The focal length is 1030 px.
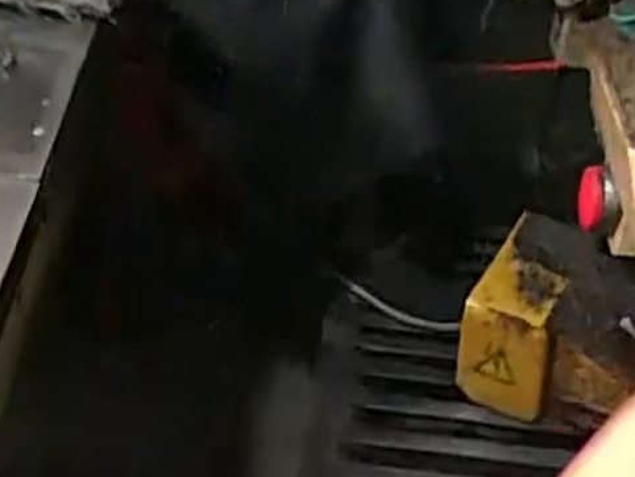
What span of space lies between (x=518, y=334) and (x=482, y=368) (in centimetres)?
6.7

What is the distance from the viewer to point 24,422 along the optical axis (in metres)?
1.17

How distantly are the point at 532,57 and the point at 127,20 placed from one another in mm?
642

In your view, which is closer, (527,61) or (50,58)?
(50,58)

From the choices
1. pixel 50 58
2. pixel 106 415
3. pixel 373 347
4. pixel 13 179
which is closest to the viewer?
pixel 13 179

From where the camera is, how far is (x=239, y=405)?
1191 mm

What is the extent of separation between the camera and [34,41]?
1.05 m

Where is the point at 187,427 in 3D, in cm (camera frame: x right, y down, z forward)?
(-14.5, 21.2, 116.2)

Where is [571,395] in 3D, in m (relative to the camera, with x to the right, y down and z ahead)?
(0.306, 0.190, 1.245)

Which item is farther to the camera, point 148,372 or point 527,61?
point 527,61

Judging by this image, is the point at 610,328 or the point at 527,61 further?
the point at 527,61

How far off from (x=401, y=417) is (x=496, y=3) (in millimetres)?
512

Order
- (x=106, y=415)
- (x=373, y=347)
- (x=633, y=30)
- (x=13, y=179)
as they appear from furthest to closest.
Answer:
(x=373, y=347)
(x=106, y=415)
(x=633, y=30)
(x=13, y=179)

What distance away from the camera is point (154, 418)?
1.16 m

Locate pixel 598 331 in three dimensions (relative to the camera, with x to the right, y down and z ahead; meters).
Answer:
(0.335, 0.110, 1.226)

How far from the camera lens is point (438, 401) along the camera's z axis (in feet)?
4.24

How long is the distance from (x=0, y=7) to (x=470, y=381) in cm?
68.4

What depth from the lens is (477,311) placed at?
1213 millimetres

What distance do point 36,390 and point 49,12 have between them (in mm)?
441

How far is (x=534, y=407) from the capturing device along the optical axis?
4.101 ft

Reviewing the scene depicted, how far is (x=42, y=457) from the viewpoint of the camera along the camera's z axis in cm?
115.4

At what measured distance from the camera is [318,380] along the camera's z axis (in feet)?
4.14

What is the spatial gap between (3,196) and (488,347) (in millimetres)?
625
